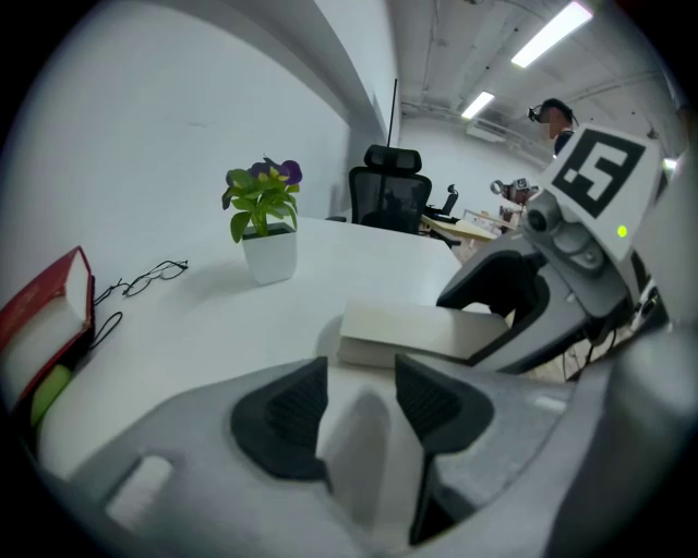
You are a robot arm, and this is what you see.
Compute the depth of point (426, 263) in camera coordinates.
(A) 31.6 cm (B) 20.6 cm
(A)
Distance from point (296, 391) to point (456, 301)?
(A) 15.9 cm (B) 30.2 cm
(A)
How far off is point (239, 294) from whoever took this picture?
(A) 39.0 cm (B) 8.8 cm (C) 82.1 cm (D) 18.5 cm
(D)
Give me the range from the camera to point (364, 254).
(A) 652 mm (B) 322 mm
(B)
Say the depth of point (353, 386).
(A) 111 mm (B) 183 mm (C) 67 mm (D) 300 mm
(A)
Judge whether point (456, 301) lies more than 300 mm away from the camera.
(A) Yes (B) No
(B)
